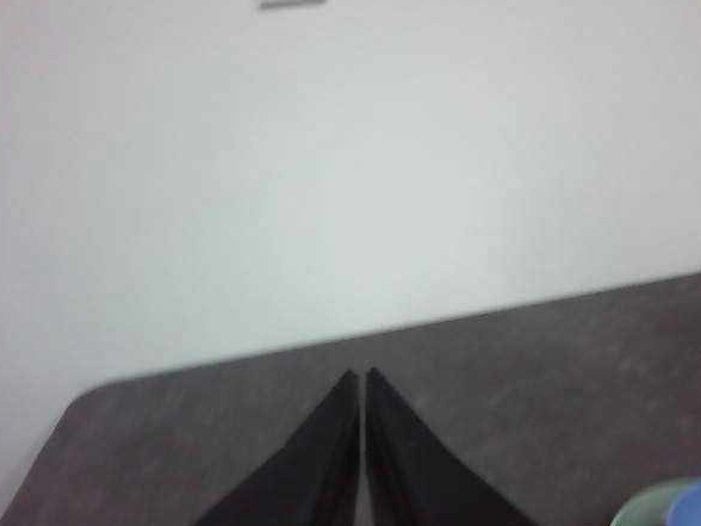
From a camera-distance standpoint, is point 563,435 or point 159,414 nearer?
point 563,435

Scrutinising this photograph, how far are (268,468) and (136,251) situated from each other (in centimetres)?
68.5

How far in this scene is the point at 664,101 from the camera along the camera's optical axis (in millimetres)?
769

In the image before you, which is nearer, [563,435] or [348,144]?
[563,435]

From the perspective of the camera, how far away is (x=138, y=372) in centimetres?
76.2

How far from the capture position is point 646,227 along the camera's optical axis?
82.6 cm

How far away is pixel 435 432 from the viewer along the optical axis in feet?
1.896

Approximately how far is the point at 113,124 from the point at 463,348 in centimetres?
52.8

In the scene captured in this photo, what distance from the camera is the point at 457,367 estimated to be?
2.264 ft

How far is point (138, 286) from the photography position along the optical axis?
2.384ft

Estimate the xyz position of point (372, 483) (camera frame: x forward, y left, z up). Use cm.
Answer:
(11.0, -0.4, -4.5)

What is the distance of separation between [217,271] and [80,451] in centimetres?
26.2

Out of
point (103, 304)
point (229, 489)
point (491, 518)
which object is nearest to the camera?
point (491, 518)

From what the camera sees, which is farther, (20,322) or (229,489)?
(20,322)

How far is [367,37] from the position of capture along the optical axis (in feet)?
2.233

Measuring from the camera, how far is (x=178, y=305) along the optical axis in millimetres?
742

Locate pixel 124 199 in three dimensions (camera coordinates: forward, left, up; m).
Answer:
(0.694, 0.285, 0.080)

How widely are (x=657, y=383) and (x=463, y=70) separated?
0.448m

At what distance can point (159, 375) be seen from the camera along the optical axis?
772 millimetres

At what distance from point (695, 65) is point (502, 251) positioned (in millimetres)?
379

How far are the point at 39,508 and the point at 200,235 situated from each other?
1.135 ft

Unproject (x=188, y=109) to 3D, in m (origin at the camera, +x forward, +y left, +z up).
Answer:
(0.675, 0.200, 0.191)

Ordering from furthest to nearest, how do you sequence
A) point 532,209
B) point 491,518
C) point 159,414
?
point 532,209 > point 159,414 > point 491,518
